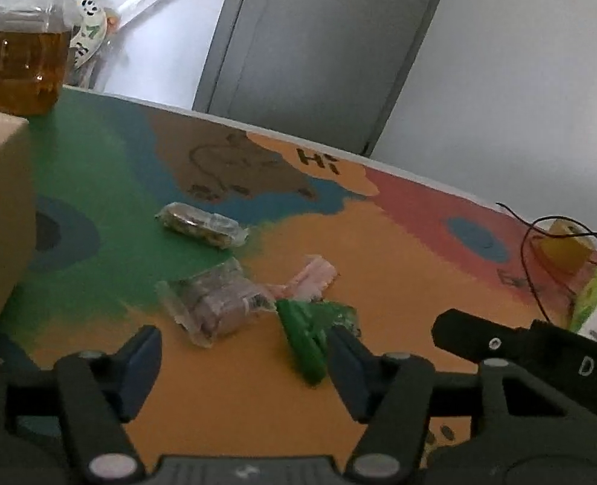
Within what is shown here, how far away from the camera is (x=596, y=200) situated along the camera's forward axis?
91.6 cm

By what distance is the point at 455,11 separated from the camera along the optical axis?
1.593m

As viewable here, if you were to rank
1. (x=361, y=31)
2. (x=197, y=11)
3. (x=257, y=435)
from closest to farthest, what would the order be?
(x=257, y=435) < (x=197, y=11) < (x=361, y=31)

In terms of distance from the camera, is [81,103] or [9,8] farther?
[81,103]

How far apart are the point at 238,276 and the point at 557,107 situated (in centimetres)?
118.0

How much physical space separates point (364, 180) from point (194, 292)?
1.076 ft

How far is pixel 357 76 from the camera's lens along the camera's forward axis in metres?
1.904

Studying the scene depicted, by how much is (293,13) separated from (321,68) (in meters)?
0.276

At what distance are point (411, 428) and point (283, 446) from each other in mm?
162

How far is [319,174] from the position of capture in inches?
19.47

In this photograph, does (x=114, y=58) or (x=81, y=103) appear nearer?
(x=81, y=103)

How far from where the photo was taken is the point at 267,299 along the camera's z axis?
0.271 metres

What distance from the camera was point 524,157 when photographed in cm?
118.5

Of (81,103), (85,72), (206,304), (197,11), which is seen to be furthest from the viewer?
(197,11)

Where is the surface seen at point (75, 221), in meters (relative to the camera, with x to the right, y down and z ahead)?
(-0.156, -0.014, 0.287)

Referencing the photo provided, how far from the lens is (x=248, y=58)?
1.786 metres

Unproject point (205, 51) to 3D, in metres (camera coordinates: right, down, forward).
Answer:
(-0.375, -0.800, 1.733)

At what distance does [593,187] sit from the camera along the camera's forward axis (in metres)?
0.931

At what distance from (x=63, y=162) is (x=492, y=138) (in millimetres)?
1330

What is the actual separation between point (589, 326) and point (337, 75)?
171.7cm

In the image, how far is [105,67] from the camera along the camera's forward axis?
1681mm

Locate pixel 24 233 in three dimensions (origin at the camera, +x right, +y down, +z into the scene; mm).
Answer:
(-136, -4, 194)

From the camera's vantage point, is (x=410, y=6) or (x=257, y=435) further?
(x=410, y=6)
